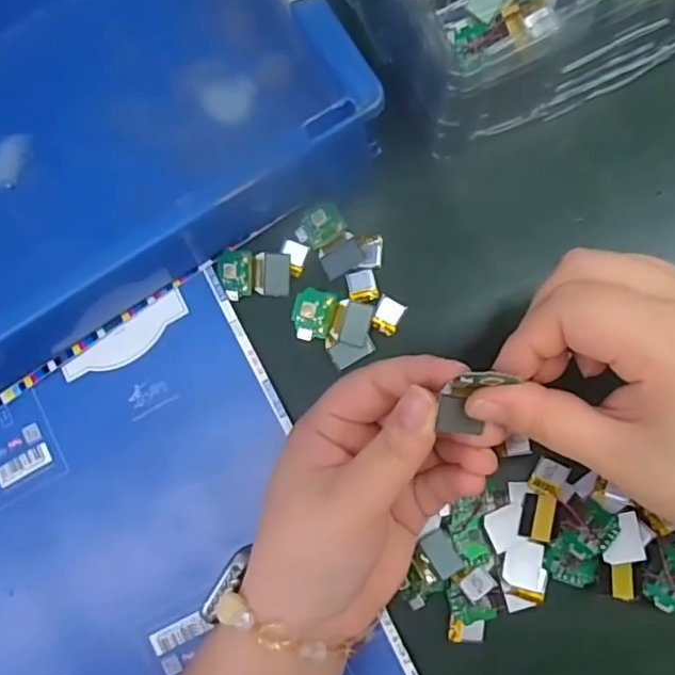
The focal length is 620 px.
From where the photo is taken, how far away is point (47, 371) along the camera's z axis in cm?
33.8

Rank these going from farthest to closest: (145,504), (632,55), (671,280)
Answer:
(145,504), (632,55), (671,280)

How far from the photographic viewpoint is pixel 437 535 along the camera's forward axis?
29.2cm

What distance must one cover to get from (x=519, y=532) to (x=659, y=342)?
5.01 inches

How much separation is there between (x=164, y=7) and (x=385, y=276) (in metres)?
0.195

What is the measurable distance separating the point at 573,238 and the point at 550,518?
0.136 meters

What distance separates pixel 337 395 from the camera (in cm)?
25.9

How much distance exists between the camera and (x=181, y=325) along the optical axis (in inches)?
12.92

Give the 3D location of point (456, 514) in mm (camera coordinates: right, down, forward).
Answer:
(57, 85, 290)

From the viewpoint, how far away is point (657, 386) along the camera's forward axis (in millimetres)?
191

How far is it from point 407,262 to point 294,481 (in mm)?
128

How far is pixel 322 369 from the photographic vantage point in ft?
1.032

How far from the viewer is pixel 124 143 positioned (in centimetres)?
34.4

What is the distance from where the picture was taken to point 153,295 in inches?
13.08

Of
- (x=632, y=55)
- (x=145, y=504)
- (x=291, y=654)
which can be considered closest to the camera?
(x=291, y=654)

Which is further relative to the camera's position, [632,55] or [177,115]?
[177,115]

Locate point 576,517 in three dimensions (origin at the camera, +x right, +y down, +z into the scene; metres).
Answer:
(0.109, 0.083, 0.276)

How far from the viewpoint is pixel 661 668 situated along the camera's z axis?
0.277 metres

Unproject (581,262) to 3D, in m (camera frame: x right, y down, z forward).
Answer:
(0.087, -0.026, 0.218)

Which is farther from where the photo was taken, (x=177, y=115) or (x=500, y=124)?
(x=177, y=115)

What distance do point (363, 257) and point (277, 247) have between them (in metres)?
0.044

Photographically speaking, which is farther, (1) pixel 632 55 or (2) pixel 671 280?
(1) pixel 632 55

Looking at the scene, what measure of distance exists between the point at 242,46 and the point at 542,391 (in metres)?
0.242
